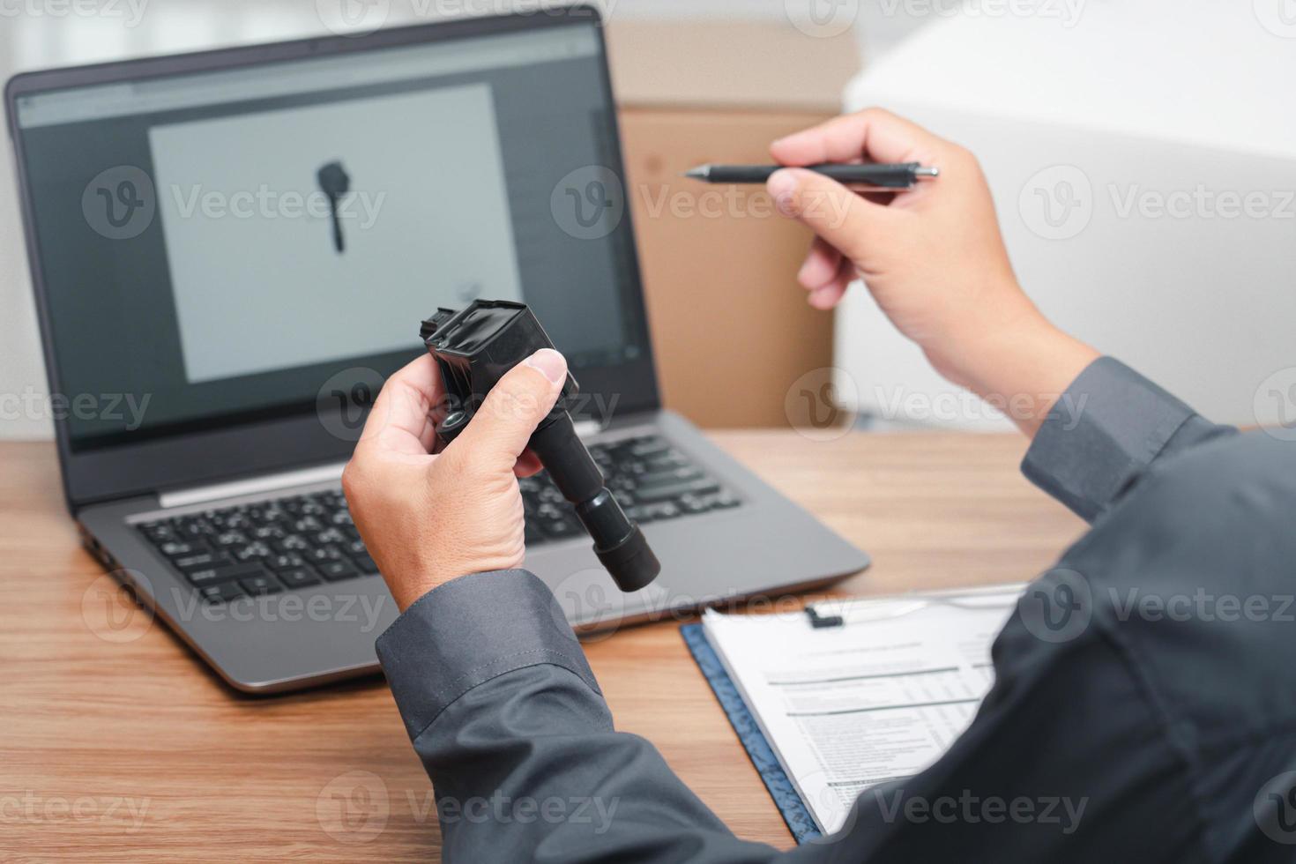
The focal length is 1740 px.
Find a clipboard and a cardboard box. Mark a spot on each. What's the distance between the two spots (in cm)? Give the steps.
Clipboard: pixel (822, 621), depth ≈ 85.7 cm
Cardboard box: pixel (725, 227), depth ≈ 123.5 cm
Offset in the image plane ≈ 24.1 cm
Depth offset = 123.5 − 85.7 = 37.8 cm
Straight-line distance = √(offset in the image plane² + depth offset²) = √(24.1² + 37.8²) = 44.8 cm
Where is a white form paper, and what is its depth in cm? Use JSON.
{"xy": [863, 687], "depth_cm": 81.5}
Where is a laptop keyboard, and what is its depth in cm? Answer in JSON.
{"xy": [339, 549], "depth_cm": 87.2}
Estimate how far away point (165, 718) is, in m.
0.789
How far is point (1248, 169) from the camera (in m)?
0.900
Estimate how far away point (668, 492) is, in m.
0.940
